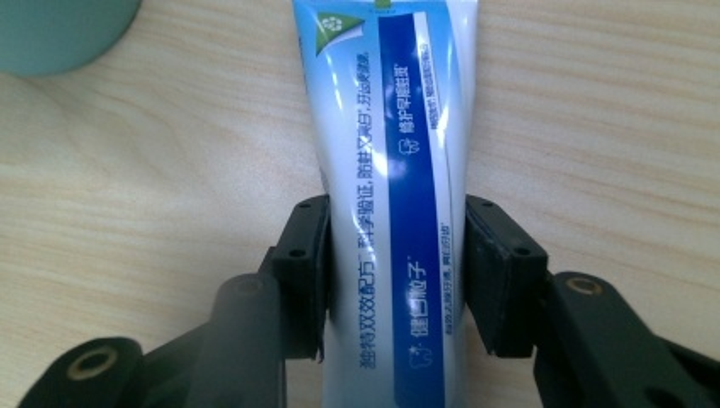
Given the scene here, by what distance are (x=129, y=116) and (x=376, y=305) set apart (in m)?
0.102

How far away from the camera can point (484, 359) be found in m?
0.110

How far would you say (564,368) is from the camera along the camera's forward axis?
6.1cm

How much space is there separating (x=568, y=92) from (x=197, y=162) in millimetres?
121

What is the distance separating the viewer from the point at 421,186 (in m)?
0.082

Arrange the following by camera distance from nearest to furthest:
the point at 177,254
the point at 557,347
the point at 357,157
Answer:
the point at 557,347, the point at 357,157, the point at 177,254

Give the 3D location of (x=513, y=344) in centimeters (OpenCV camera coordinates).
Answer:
(3.1, 2.8, 7.4)

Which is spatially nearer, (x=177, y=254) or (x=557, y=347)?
(x=557, y=347)

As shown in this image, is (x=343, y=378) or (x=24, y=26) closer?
(x=343, y=378)

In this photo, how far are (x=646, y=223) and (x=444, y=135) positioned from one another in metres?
0.079

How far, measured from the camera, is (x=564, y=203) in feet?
0.375

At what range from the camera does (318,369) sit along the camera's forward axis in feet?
0.328

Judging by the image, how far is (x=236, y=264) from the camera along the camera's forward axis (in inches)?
4.49

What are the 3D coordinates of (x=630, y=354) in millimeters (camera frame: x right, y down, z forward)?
(39, 21, 52)

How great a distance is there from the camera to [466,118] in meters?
0.088

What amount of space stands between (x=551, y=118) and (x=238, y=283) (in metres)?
0.106

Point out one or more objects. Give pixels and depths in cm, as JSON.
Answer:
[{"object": "blue-and-white toothpaste tube", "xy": [399, 128], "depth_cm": 8.4}]

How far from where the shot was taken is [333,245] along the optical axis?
0.086 m
